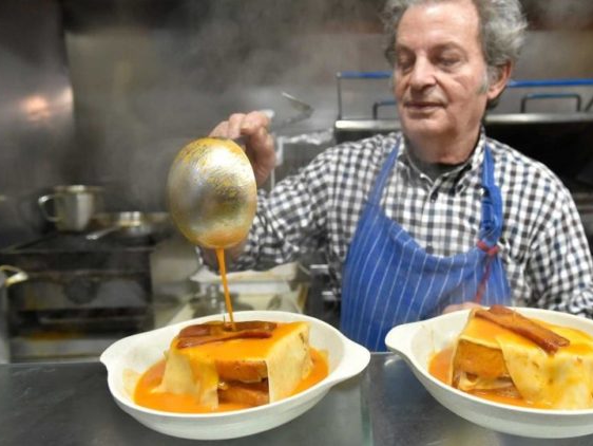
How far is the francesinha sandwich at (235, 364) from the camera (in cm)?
72.9
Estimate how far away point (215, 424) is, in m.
0.699
